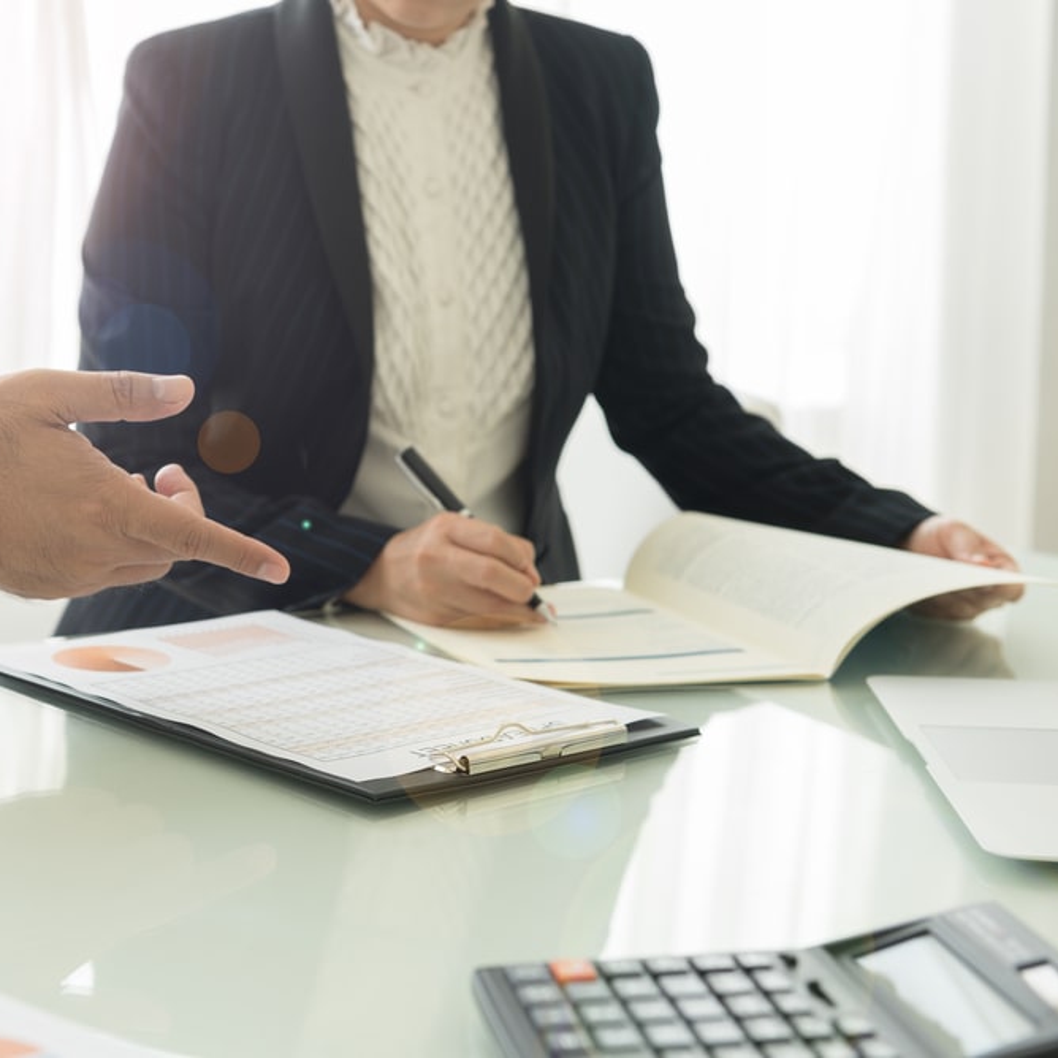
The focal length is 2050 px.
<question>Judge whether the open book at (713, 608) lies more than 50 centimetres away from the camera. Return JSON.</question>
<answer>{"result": true}</answer>
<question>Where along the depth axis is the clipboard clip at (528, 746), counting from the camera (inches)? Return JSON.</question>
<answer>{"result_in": 32.3}</answer>
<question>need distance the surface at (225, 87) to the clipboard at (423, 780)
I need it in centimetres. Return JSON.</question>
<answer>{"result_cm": 65.6}</answer>
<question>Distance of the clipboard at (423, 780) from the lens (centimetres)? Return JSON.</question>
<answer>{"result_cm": 79.5}</answer>
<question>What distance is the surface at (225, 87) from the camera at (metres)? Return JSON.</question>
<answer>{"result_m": 1.320}</answer>
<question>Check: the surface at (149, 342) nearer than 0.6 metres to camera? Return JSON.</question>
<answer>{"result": false}</answer>
